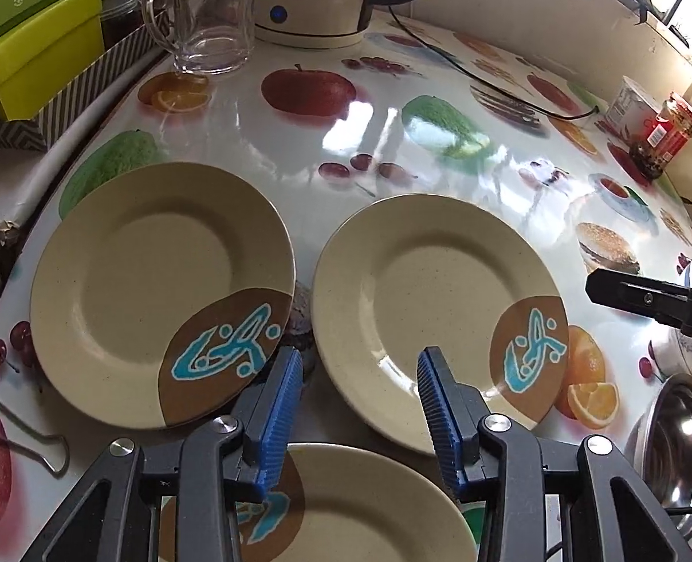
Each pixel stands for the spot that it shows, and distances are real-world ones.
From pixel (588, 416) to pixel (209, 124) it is 33.2 centimeters.
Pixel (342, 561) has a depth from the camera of 12.0 centimeters.
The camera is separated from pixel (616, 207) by 29.0 centimeters.
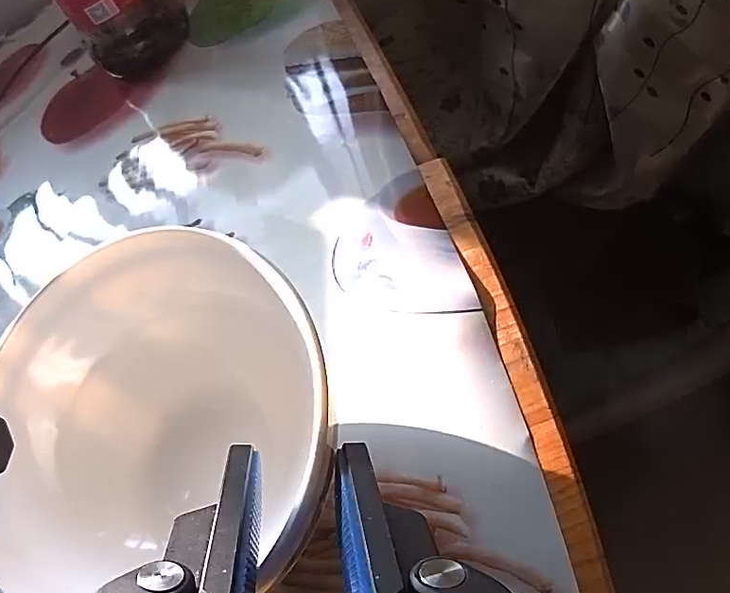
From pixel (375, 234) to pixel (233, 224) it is 6.2 centimeters.
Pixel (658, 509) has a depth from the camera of 50.3 centimeters.
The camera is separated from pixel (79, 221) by 26.2 centimeters.
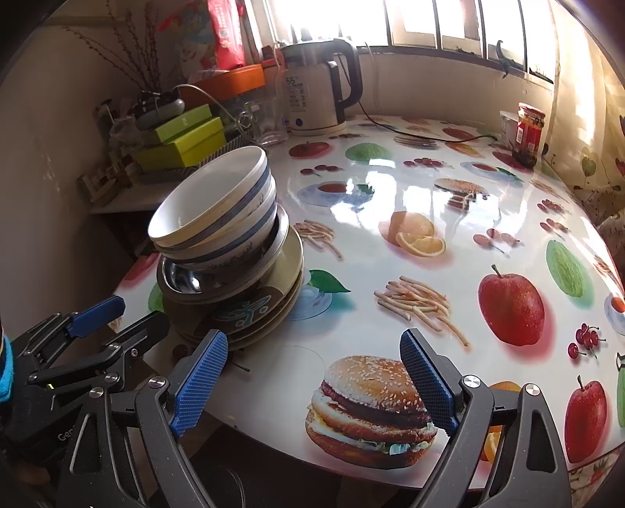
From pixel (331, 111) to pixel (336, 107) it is 1.7 centimeters.
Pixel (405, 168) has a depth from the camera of 34.6 centimeters.
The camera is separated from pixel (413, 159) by 36.4 centimeters.
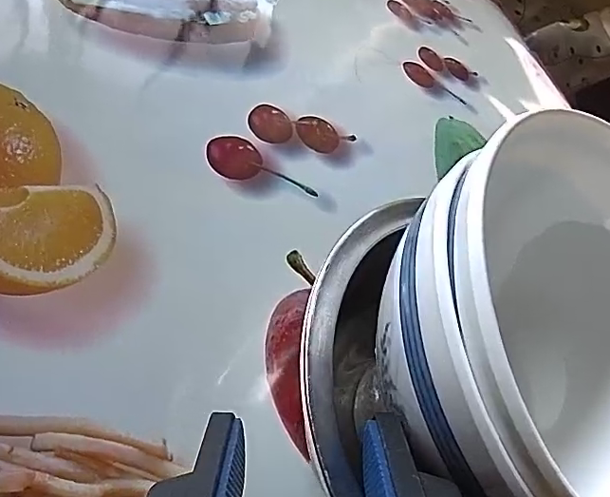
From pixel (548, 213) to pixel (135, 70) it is 14.1 centimeters.
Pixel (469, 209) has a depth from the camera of 10.6 centimeters.
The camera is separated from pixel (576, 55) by 59.8 centimeters.
